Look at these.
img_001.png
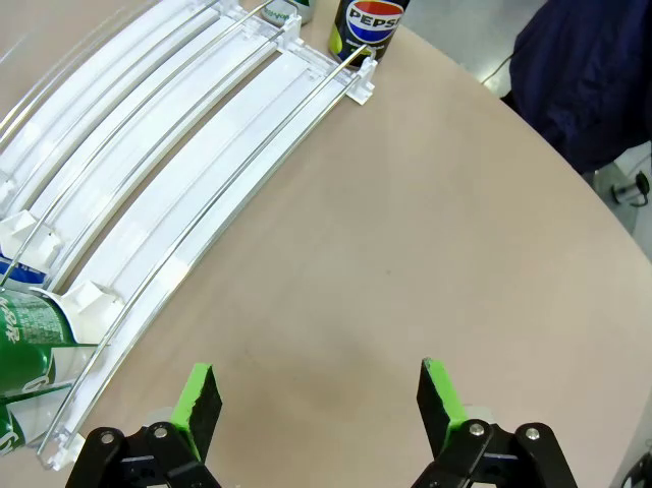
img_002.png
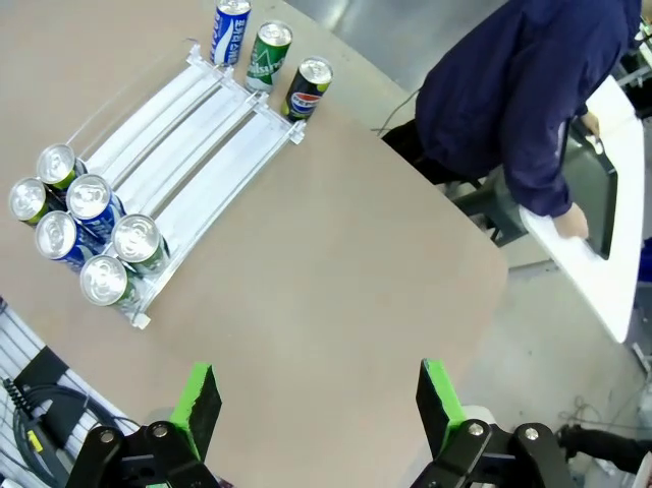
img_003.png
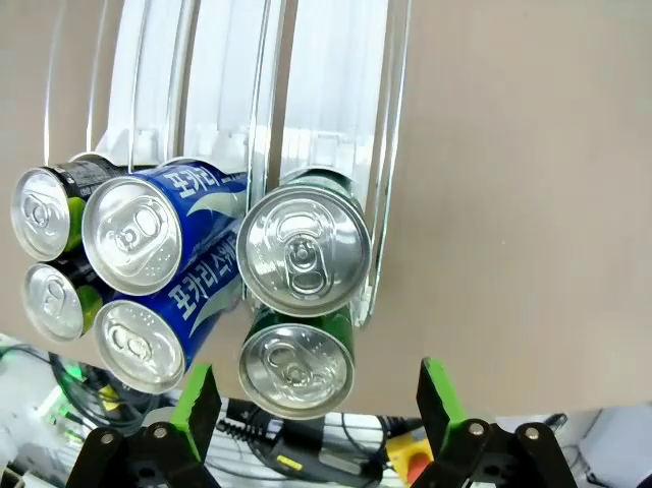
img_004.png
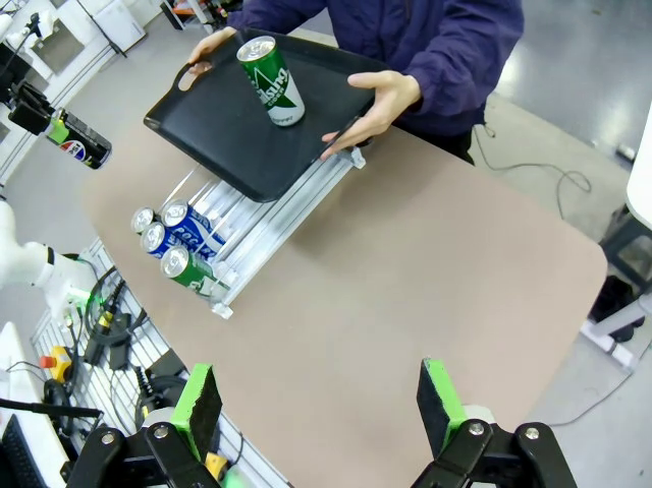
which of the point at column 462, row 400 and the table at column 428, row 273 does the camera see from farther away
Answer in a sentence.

Seen from the camera, of the point at column 462, row 400 and the table at column 428, row 273 the further one is the table at column 428, row 273.

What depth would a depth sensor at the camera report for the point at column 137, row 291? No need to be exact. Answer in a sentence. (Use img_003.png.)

The point at column 137, row 291 appears at a camera distance of 0.14 meters.

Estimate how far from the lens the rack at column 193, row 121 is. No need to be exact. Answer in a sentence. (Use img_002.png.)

The camera sees the rack at column 193, row 121 at a depth of 0.52 meters.

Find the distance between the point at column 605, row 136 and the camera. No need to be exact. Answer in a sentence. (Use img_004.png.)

Along the camera's viewing axis, the point at column 605, row 136 is 1.47 meters out.

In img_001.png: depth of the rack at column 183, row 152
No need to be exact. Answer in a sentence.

From where the picture was taken, the rack at column 183, row 152 is about 0.25 meters away.

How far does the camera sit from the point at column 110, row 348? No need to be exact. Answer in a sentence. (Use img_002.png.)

The estimated depth of the point at column 110, row 348 from the camera is 0.44 meters.

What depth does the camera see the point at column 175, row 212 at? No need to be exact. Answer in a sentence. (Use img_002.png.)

The estimated depth of the point at column 175, row 212 from the camera is 0.49 meters.

